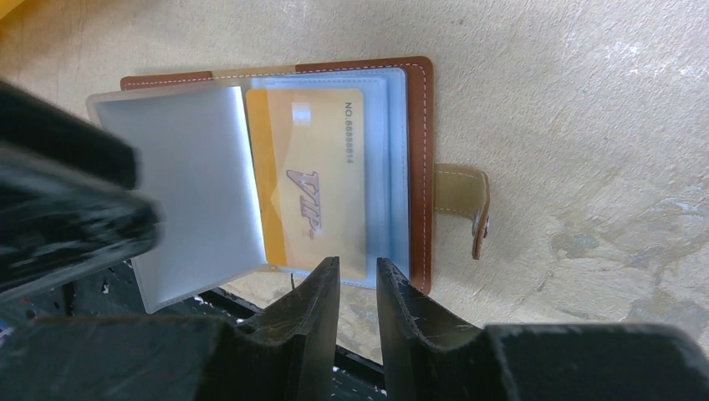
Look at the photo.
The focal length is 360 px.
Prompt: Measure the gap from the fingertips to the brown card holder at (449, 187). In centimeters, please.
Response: around 5.1 cm

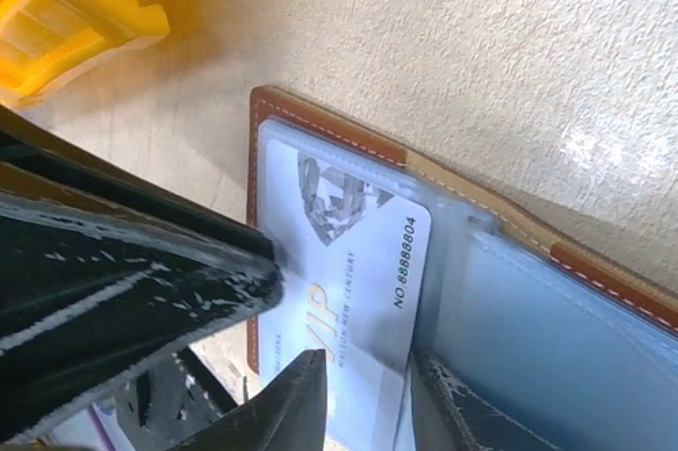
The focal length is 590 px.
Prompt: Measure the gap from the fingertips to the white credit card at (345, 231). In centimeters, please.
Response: around 3.5 cm

